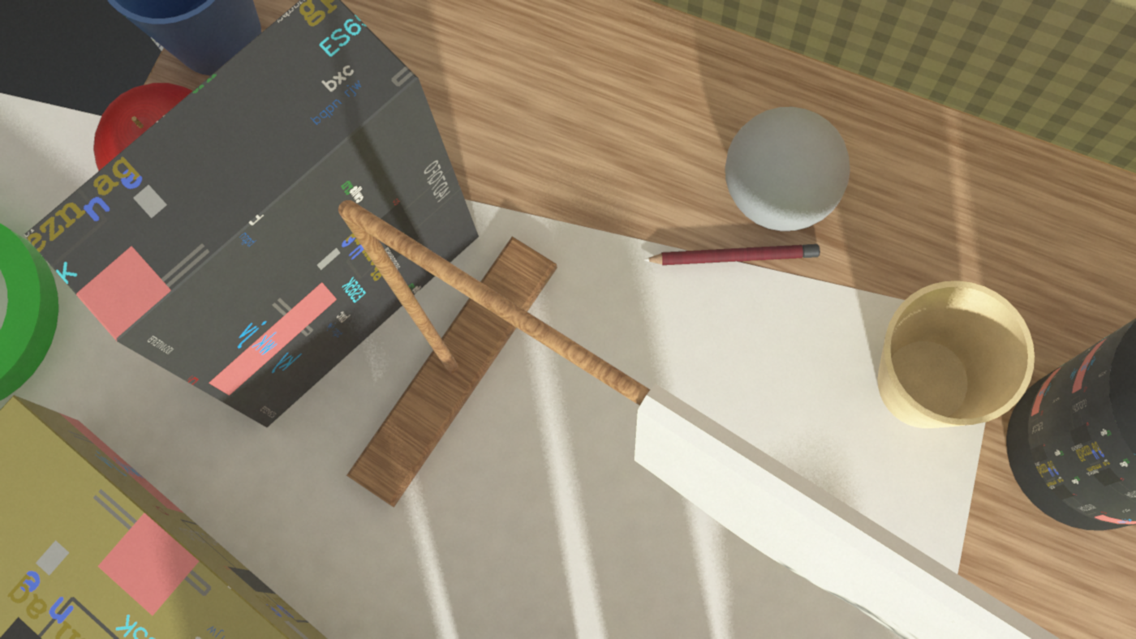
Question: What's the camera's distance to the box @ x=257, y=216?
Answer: about 51.5 cm

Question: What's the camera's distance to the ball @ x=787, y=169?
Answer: about 66.9 cm

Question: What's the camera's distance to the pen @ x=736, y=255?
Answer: about 71.8 cm

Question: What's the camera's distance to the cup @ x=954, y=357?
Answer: about 70.2 cm

